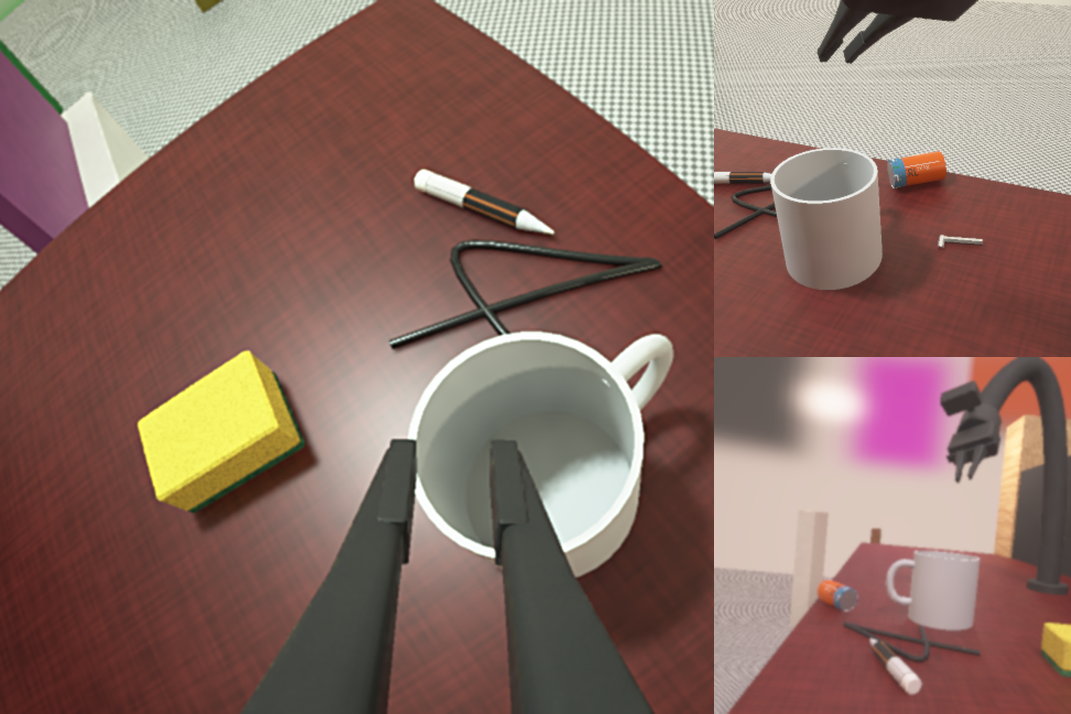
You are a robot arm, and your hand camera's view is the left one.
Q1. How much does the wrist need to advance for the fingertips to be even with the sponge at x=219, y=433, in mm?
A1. ~192 millimeters.

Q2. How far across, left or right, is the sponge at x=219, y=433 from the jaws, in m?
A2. 0.131 meters left.

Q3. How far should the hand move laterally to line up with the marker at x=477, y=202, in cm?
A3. 1.4 centimeters right.

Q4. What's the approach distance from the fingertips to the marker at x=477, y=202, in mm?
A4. ~293 millimeters.

